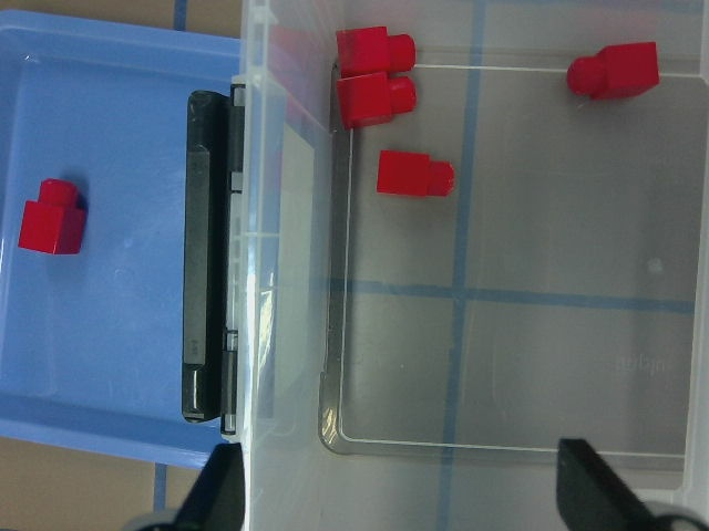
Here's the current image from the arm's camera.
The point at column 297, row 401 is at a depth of 0.33 m.
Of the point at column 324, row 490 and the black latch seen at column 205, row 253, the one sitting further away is the point at column 324, row 490.
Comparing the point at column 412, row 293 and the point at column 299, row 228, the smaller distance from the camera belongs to the point at column 299, row 228.
